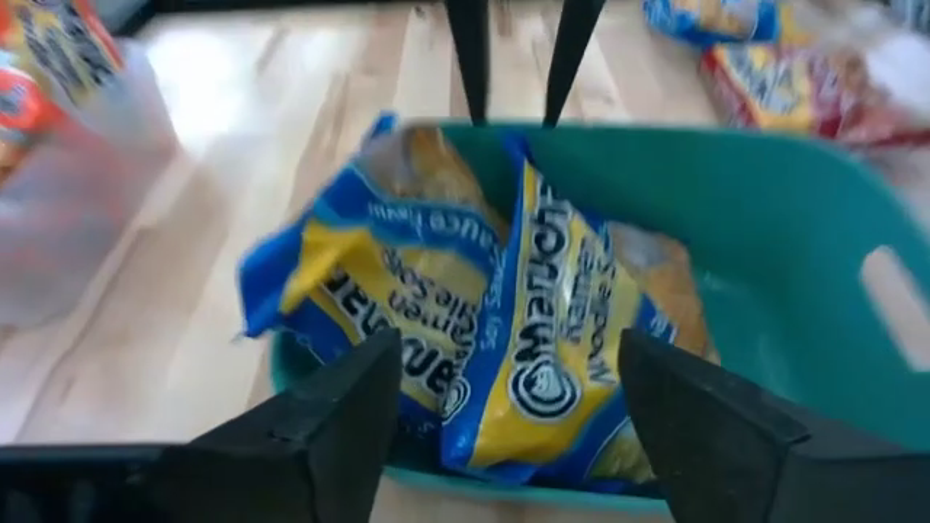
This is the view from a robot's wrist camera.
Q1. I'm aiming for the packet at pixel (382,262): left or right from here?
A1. Left

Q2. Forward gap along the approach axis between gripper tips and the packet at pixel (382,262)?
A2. 45 mm

